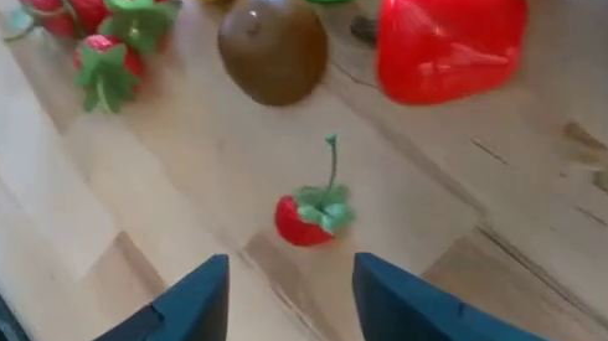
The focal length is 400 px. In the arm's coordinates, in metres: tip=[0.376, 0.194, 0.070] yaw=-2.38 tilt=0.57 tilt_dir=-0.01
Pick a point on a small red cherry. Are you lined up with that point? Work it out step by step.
Small red cherry: pixel (308, 215)
Going straight down, the gripper lands at: (355, 244)
Offset right in the picture ≈ -0.015 m
Offset up in the picture ≈ 0.013 m
Picture right, in the arm's axes = (cos(yaw), sin(yaw)) = (cos(-2.38), sin(-2.38)) = (-0.724, -0.690)
Picture up, in the arm's axes = (-sin(yaw), cos(yaw)) = (0.690, -0.724)
Move = offset right × picture right + offset up × picture up = -0.015 × (-0.724, -0.690) + 0.013 × (0.690, -0.724) = (0.020, 0.001) m
Goal = tip + move = (0.376, 0.194) + (0.020, 0.001) = (0.396, 0.195) m
Length of the move = √(0.020² + 0.001²) = 0.02002 m
Lined up (within 0.02 m)? 0.02002 ≥ 0.02, so no
